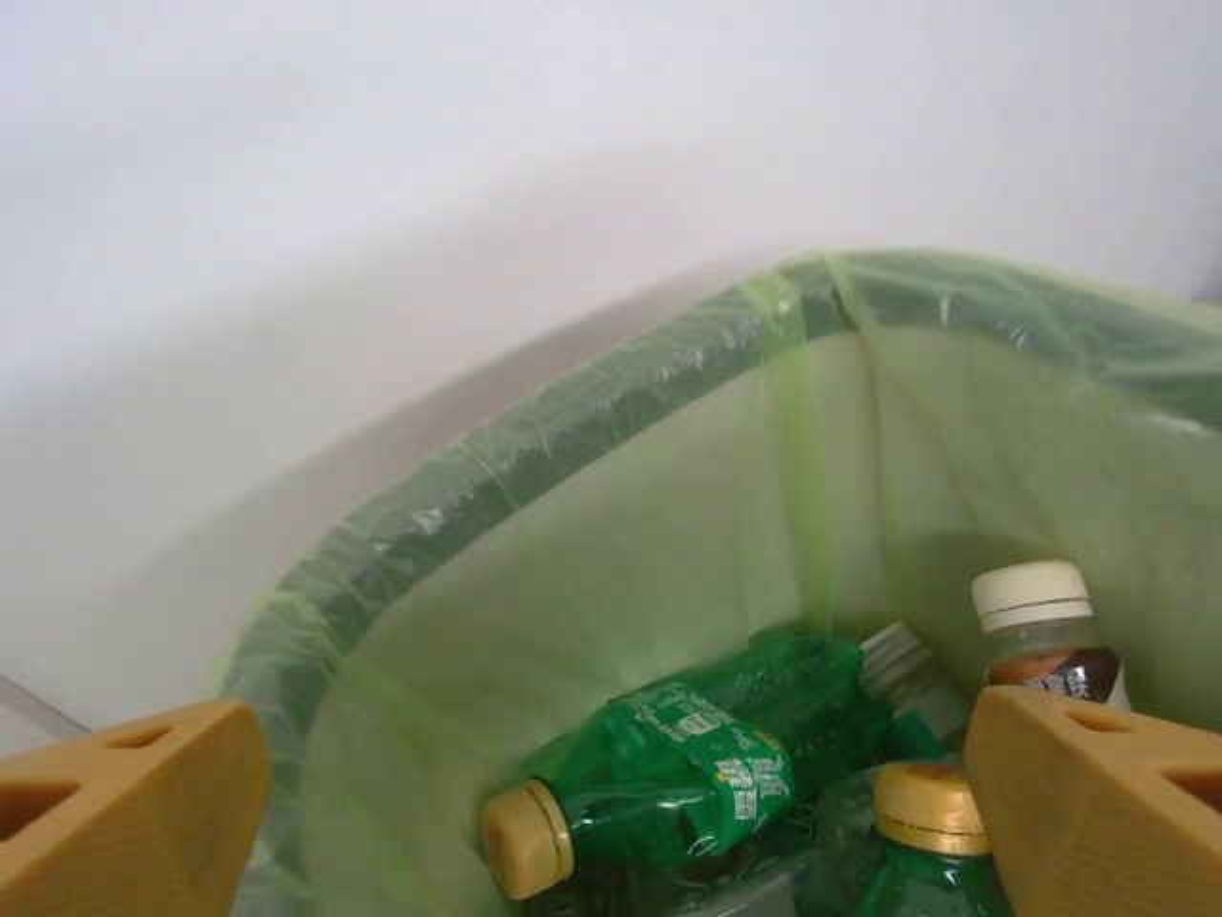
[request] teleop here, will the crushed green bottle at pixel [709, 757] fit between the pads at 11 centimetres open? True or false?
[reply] True
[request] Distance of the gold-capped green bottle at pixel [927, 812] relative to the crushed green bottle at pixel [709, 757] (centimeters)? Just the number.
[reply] 7.0
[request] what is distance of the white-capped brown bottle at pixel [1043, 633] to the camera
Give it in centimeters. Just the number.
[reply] 22.0
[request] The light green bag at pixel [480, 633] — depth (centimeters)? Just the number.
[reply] 21.6
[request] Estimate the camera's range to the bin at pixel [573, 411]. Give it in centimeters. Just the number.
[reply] 20.6
